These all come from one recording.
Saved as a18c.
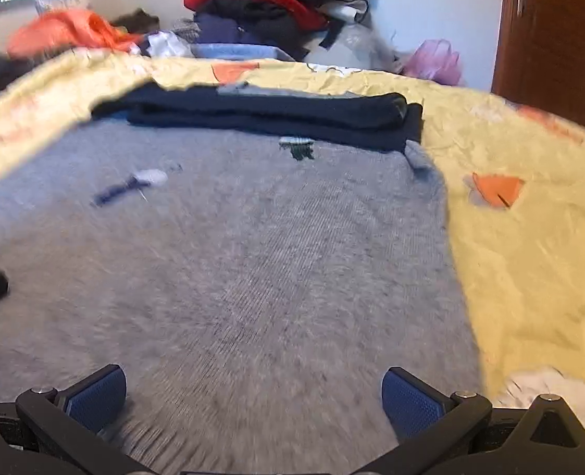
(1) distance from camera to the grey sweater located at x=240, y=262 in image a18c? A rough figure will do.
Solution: 208 mm
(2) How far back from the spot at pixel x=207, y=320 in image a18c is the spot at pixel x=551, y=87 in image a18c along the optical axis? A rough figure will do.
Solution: 1641 mm
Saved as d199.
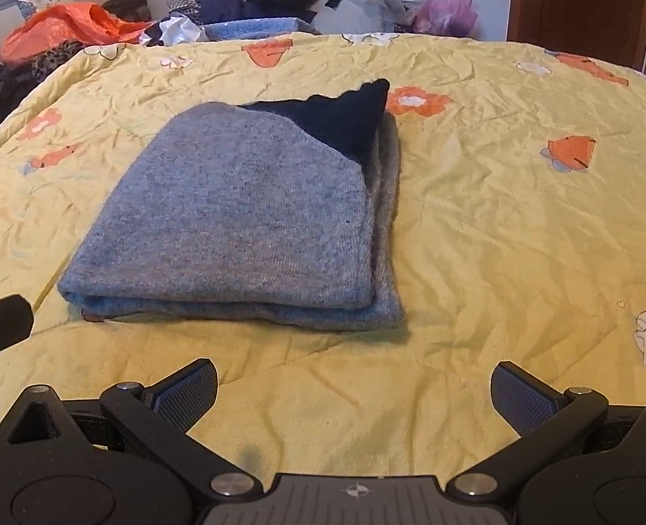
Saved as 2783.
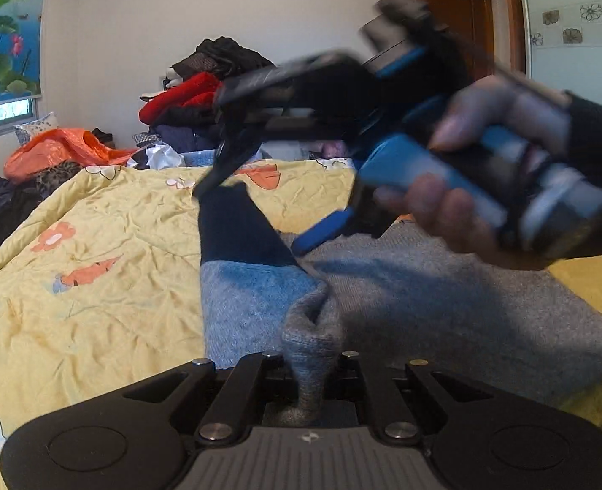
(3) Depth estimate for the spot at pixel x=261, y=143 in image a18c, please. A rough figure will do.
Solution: 358 mm
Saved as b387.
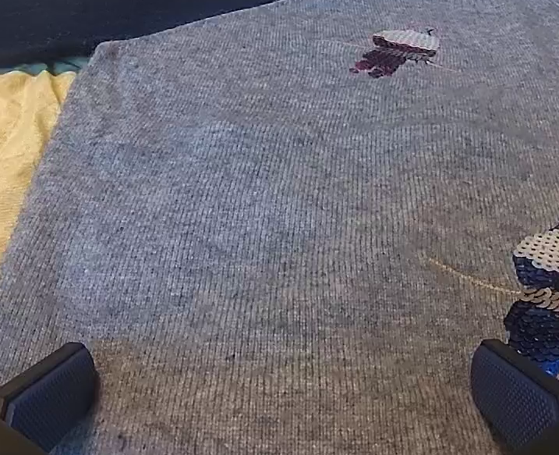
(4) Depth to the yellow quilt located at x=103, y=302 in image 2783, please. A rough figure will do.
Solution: 252 mm
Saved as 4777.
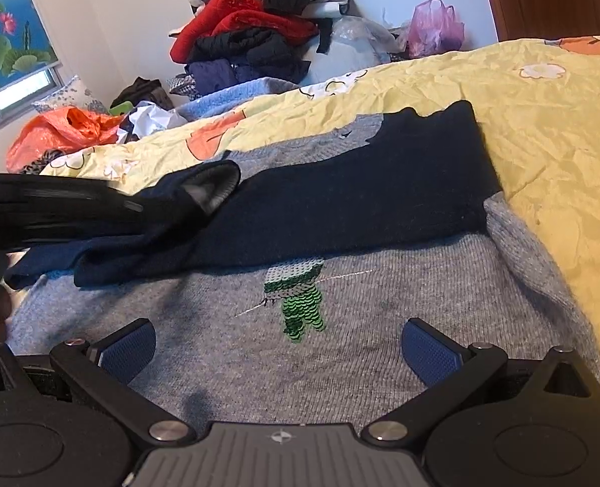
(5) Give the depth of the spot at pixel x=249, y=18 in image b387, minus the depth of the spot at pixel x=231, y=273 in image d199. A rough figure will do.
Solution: 87 mm
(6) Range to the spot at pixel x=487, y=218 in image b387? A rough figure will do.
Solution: 181 mm
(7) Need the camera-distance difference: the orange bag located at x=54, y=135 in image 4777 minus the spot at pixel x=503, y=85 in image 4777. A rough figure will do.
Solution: 500 mm
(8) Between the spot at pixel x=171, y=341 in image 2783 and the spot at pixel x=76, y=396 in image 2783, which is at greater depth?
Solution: the spot at pixel x=171, y=341 in image 2783
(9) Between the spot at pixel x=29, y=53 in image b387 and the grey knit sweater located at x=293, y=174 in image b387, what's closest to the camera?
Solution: the grey knit sweater located at x=293, y=174 in image b387
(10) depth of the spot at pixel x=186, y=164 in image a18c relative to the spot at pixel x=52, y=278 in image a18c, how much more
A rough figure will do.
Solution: 127 mm
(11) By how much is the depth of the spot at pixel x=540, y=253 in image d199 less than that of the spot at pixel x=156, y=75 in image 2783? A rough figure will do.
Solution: 1784 mm
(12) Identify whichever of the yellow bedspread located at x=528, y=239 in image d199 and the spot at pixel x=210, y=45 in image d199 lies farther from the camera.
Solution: the spot at pixel x=210, y=45 in image d199
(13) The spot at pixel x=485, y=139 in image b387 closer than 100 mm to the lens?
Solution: no
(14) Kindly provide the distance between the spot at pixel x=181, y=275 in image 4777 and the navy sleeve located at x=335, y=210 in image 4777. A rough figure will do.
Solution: 107 mm
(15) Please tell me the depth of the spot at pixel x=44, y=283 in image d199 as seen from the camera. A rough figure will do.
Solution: 259 mm
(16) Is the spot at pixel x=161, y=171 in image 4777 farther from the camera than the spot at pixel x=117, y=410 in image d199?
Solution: yes
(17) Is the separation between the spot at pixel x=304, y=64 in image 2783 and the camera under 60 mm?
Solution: no
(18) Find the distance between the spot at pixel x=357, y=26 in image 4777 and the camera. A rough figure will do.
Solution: 1492 mm
